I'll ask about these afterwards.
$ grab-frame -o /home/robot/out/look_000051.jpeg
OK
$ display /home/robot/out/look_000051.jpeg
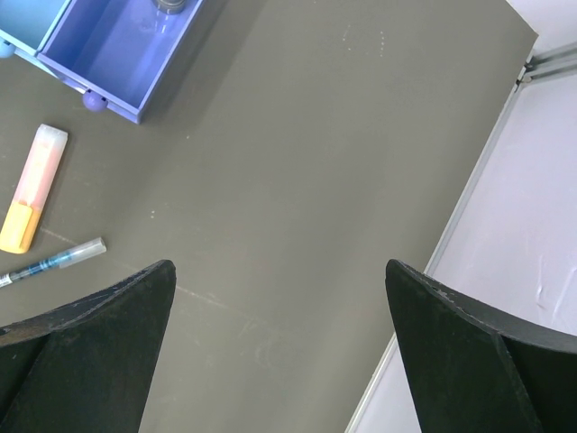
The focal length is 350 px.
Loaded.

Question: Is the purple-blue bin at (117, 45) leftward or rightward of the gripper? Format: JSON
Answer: {"result": "left"}

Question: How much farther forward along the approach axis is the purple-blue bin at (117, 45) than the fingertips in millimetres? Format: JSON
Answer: {"result_mm": 256}

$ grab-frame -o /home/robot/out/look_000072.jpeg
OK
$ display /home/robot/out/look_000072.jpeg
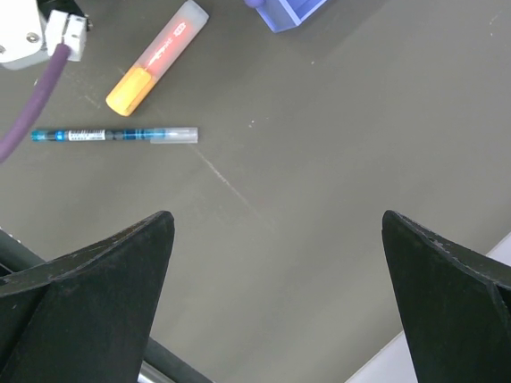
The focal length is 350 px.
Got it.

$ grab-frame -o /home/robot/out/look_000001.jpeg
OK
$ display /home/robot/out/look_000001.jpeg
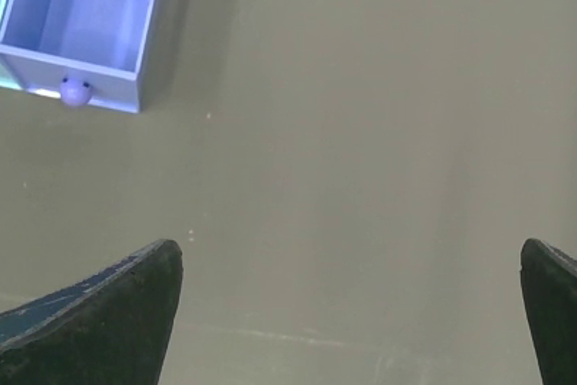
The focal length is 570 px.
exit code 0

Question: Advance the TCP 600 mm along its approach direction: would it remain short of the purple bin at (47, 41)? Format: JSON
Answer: {"result": false}

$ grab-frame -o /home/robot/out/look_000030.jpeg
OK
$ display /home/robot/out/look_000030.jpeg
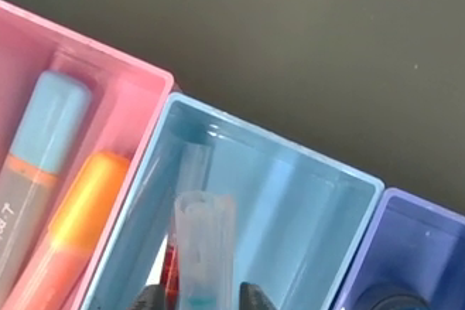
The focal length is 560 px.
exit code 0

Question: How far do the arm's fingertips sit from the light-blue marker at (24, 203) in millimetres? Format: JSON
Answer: {"result_mm": 118}

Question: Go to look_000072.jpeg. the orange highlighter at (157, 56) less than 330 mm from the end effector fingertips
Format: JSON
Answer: {"result": true}

